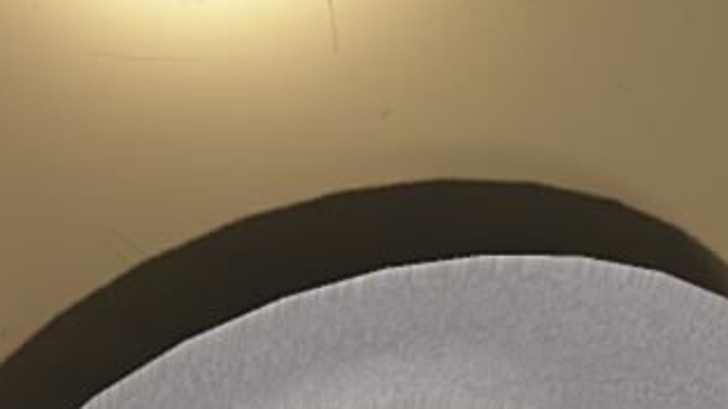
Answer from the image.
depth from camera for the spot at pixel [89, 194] 23.1 cm
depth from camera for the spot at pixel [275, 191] 24.2 cm
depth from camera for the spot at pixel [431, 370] 26.4 cm
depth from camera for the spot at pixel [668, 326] 26.3 cm
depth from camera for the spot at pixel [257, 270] 25.0 cm
